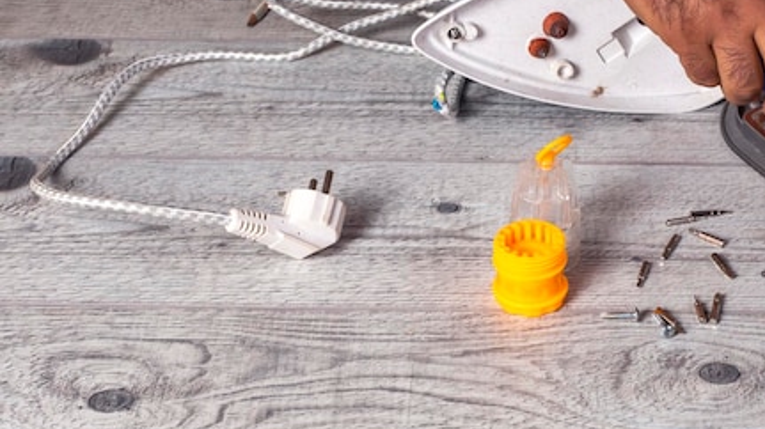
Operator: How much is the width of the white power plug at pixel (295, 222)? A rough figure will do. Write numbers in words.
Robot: Four centimetres
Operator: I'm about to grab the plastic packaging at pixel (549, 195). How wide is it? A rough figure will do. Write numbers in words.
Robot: Four centimetres
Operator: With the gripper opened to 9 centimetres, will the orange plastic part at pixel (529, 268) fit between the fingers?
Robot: Yep
